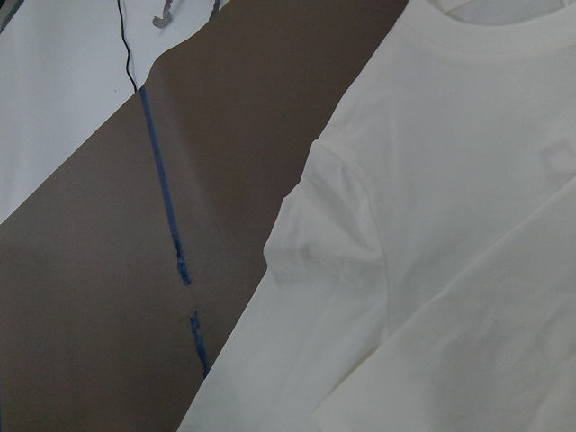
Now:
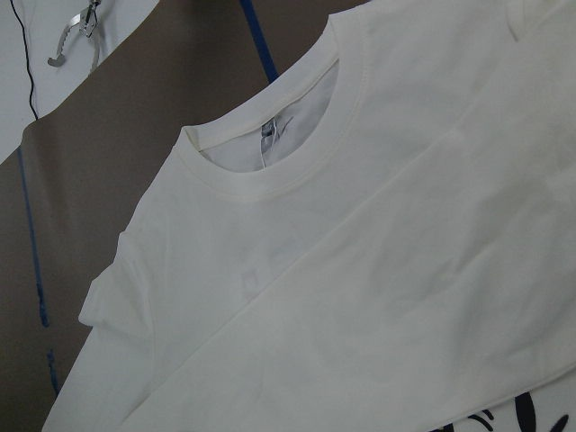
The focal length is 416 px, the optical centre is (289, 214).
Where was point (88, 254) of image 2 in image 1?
[254, 182]
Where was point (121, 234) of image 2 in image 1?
[314, 142]
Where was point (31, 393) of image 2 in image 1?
[163, 373]
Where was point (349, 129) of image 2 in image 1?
out of view
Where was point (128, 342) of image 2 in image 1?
[331, 280]
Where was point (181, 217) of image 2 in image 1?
[413, 103]
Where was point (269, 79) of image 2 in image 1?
out of view
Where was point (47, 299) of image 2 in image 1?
[188, 249]
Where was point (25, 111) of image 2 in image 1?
[120, 81]
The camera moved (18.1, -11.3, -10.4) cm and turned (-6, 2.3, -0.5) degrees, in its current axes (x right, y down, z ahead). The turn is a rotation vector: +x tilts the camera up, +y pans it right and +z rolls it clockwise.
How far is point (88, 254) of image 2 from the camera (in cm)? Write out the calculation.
Same point in image 1: (254, 182)
Lens distortion: small
Without the rotation = (254, 182) rotated by (6, -2.3, 0.5) degrees = (237, 137)
Parallax in x = 237 - 88 = 149 px
Pixels from centre = 237 - 289 = -52 px
Depth = (focal length × move right - pixels from centre × move ahead) / parallax = (416 × 18.1 - (-52) × (-10.4)) / 149 = (7529.6 - 540.8) / 149 = 6988.8 / 149 = 46.9 cm
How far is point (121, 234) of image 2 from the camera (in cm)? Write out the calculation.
Same point in image 1: (314, 142)
Lens distortion: small
Without the rotation = (314, 142) rotated by (6, -2.3, 0.5) degrees = (298, 96)
Parallax in x = 298 - 121 = 177 px
Pixels from centre = 298 - 289 = 9 px
Depth = (focal length × move right - pixels from centre × move ahead) / parallax = (416 × 18.1 - 9 × (-10.4)) / 177 = (7529.6 - (-93.6)) / 177 = 7623.2 / 177 = 43.1 cm
